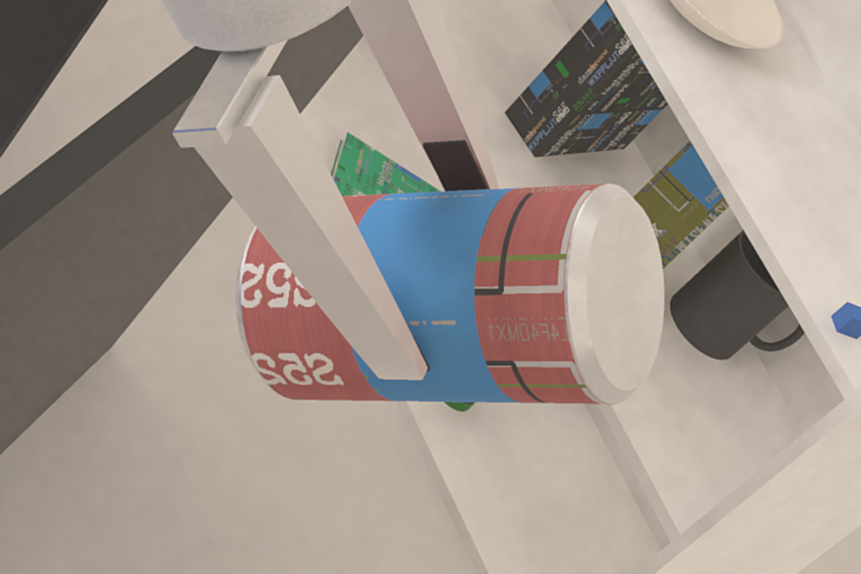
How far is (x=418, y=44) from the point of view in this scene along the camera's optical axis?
0.584 metres

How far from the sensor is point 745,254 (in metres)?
2.080

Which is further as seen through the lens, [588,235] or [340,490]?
[340,490]

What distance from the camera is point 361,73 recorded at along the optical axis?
8.098 feet

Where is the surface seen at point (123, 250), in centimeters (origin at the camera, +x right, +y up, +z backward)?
(-20.9, 2.5, -132.1)

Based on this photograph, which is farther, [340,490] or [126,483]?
[340,490]

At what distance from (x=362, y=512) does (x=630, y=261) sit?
1433 mm

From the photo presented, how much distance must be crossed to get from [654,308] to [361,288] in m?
0.102

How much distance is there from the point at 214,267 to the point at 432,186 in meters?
0.380

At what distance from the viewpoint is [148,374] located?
193.4 cm

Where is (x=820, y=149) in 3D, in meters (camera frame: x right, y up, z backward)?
(0.392, 0.138, -1.958)

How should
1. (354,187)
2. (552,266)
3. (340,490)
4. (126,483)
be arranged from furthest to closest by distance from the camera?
(354,187), (340,490), (126,483), (552,266)

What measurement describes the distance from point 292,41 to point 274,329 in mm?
652

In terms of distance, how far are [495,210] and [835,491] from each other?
1.373 metres

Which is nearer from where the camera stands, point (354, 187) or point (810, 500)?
point (810, 500)

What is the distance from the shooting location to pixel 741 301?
6.604ft

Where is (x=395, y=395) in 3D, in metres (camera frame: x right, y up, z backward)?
(-0.011, -0.034, -0.606)

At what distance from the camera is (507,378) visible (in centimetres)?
57.7

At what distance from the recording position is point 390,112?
2.451 m

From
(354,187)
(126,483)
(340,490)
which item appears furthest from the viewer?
(354,187)

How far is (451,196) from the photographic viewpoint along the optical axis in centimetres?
59.7

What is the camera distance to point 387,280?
58.5 centimetres
